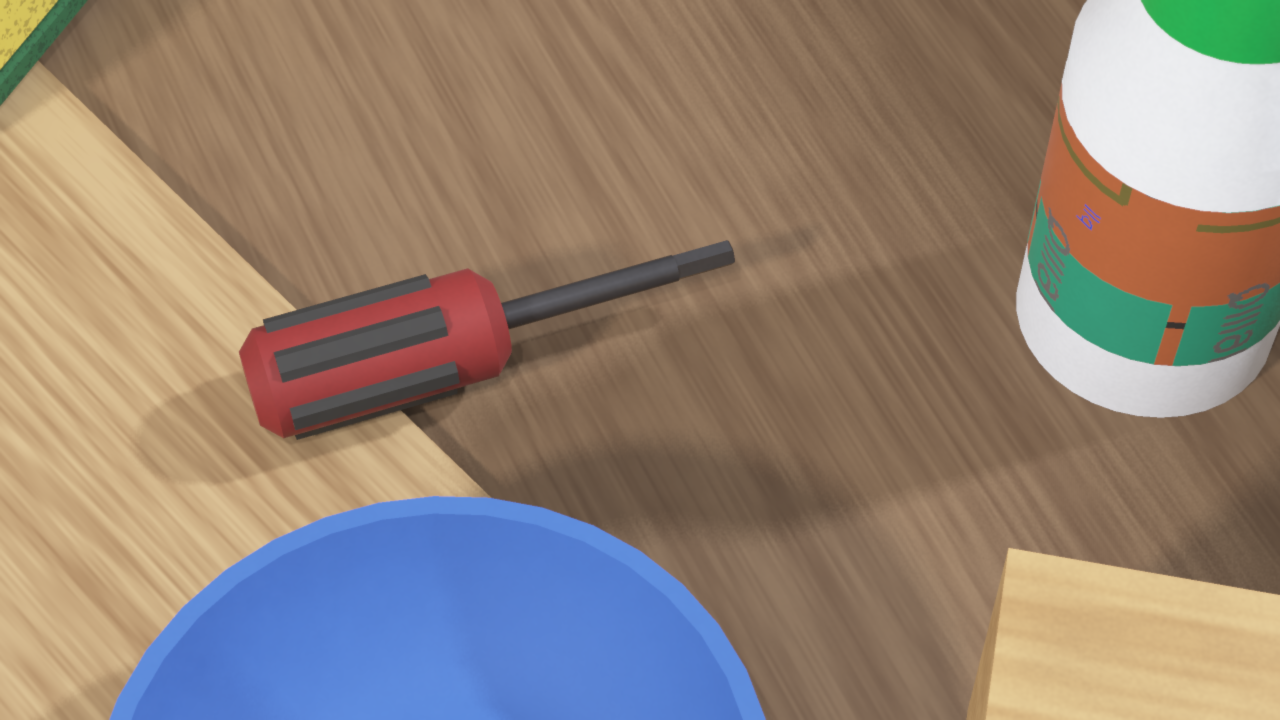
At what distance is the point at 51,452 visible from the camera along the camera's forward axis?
1.217 feet

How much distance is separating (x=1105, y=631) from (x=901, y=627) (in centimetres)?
6.2

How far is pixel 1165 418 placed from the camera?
14.84 inches

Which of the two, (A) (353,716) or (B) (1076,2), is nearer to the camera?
(A) (353,716)

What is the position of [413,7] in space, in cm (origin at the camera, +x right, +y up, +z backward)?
(-4.3, 6.7, -43.1)

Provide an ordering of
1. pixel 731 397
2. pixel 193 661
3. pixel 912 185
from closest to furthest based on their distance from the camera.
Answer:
1. pixel 193 661
2. pixel 731 397
3. pixel 912 185

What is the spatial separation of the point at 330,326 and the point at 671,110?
0.087m

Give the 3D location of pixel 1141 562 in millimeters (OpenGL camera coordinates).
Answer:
(79, -32, -361)

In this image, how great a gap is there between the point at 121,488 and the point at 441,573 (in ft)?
0.203

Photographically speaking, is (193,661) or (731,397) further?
(731,397)

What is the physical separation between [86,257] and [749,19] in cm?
13.0

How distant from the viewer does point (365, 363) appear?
1.182 ft

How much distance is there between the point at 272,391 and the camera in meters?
0.358

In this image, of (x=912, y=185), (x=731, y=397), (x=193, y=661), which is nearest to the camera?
(x=193, y=661)

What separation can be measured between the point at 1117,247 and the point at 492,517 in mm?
103

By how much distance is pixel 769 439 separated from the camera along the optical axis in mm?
375

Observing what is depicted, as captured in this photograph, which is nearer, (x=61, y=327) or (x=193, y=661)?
(x=193, y=661)

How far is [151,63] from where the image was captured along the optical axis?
42.3cm

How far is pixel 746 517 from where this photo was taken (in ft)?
1.202

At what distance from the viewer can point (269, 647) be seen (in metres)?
0.334

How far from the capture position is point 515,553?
336 mm

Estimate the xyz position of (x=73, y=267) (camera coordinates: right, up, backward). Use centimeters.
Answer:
(-9.8, 1.6, -39.3)

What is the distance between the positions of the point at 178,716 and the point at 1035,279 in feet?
0.504
